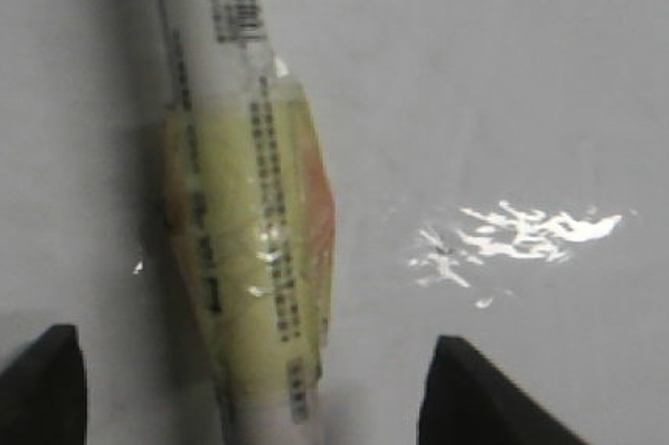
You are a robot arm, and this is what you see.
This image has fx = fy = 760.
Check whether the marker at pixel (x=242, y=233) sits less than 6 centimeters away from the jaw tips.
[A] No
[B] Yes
B
